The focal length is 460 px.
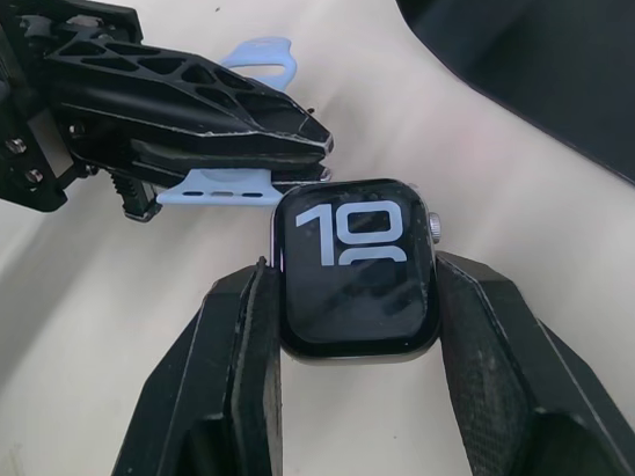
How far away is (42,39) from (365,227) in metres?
0.102

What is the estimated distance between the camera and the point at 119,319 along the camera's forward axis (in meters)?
0.201

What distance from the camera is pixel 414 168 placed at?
0.522 feet

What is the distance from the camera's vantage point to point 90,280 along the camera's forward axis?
22.1cm

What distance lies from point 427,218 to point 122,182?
105mm

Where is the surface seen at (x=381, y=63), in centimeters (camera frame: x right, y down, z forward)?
(2.6, -7.0, 18.2)

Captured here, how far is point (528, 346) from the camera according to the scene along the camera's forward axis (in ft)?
0.212

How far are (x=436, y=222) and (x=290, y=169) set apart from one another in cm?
3.8

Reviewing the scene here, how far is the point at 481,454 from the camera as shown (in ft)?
0.241

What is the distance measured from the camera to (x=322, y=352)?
9.1cm

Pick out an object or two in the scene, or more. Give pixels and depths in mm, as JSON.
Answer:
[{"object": "pale blue strap", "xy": [220, 192], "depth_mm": 113}]

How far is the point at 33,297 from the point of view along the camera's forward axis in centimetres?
24.1

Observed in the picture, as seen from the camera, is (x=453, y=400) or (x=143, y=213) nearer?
(x=453, y=400)

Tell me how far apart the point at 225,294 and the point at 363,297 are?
0.027 metres

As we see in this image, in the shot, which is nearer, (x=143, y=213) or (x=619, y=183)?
(x=619, y=183)

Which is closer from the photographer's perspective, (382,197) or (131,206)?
(382,197)

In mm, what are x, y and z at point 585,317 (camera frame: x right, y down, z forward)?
(68, 20, 120)

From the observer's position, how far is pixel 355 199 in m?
0.098
